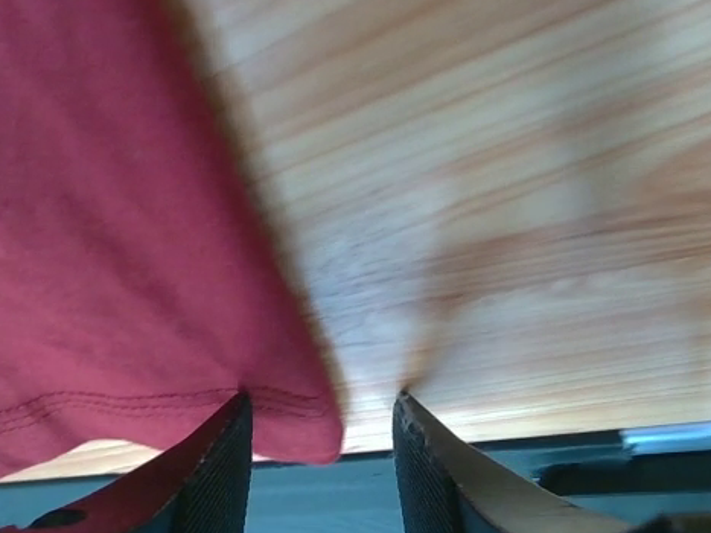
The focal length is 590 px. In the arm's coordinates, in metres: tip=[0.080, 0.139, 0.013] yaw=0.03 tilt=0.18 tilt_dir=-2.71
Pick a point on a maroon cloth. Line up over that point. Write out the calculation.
Maroon cloth: pixel (66, 284)
Spot straight below the gripper: (324, 406)
Gap right in the picture ≈ -0.058 m
Gap up in the picture ≈ 0.034 m
Picture right, in the arm's axes = (cos(yaw), sin(yaw)) = (cos(0.03), sin(0.03)) = (1.000, 0.030)
Picture up, in the arm's axes = (-sin(yaw), cos(yaw)) = (-0.030, 1.000)
Move = gap right · picture right + gap up · picture up = -0.058 · (1.000, 0.030) + 0.034 · (-0.030, 1.000) = (-0.059, 0.032) m
Target = tip + move = (0.080, 0.139) + (-0.059, 0.032) = (0.021, 0.171) m
Distance to move = √((-0.059)² + 0.032²) = 0.067 m
Lined up before moving (within 0.02 m)? 0.067 ≥ 0.02, so no
